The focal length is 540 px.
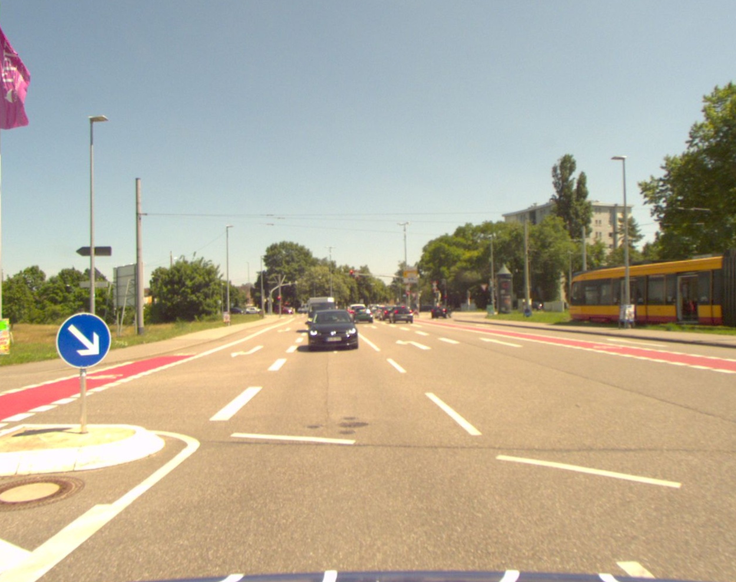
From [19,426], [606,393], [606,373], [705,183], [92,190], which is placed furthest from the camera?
[705,183]

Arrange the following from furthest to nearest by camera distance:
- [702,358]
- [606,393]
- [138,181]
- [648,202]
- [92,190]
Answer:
1. [648,202]
2. [138,181]
3. [92,190]
4. [702,358]
5. [606,393]

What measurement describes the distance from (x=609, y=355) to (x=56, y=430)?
1414 cm

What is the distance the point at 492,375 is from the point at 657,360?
5.50 m

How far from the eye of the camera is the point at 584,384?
10.4 m

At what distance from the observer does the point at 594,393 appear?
371 inches

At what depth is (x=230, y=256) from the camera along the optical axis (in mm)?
46345

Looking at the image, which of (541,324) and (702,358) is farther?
(541,324)

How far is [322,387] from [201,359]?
8528 mm

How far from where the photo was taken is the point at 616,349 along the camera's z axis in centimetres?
1764

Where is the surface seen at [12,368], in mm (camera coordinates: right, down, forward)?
(-10678, 2327, 15202)

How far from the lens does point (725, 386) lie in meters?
10.3

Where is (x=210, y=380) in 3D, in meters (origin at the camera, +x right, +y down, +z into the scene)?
(-3.78, 2.09, 12.25)

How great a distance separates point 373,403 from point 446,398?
1310 millimetres

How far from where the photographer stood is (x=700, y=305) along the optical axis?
2537cm

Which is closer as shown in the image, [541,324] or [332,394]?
[332,394]

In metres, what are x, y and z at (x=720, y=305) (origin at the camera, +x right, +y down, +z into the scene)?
(15.14, 0.65, 24.54)

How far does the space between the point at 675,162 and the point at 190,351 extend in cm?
3786

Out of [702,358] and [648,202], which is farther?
[648,202]

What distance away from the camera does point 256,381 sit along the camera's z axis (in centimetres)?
1179

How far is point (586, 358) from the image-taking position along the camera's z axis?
1520cm

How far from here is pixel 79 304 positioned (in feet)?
206

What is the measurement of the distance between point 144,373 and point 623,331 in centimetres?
2203
